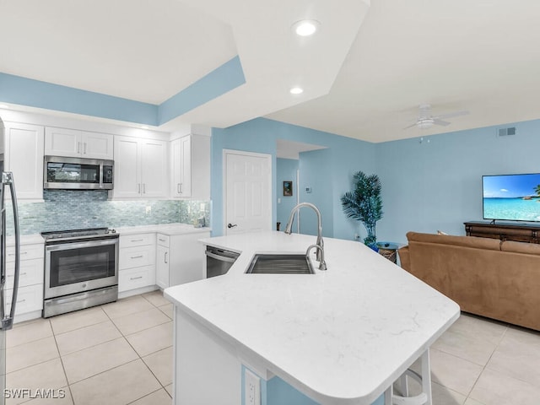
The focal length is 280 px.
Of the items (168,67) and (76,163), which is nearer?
(168,67)

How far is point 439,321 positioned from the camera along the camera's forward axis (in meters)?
1.05

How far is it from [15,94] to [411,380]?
461 cm

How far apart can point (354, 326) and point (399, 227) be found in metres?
6.41

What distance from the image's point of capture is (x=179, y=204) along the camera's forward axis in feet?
16.2

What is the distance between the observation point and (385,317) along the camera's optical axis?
3.55ft

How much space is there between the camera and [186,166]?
4.05m

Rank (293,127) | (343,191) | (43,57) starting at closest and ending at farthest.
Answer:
(43,57) → (293,127) → (343,191)

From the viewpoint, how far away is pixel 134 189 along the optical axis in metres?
4.13

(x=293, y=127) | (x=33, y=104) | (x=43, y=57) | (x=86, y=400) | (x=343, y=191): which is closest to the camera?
(x=86, y=400)

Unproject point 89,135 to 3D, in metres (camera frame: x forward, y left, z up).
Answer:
(3.72, 2.39, 0.89)

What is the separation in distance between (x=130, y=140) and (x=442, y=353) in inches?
177

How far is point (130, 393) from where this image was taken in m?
2.04

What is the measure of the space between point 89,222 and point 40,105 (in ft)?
5.30

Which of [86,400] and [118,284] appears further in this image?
[118,284]

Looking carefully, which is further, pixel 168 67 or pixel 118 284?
pixel 118 284

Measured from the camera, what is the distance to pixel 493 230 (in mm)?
5082

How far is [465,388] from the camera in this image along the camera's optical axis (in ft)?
6.69

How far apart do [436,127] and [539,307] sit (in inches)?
155

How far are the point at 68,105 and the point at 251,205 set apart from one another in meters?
2.70

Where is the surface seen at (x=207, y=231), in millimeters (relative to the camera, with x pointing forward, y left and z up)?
(4156, 916, -430)

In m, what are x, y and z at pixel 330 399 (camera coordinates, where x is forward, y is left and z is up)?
(0.66, -0.14, -0.47)

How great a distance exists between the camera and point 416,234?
11.2 feet
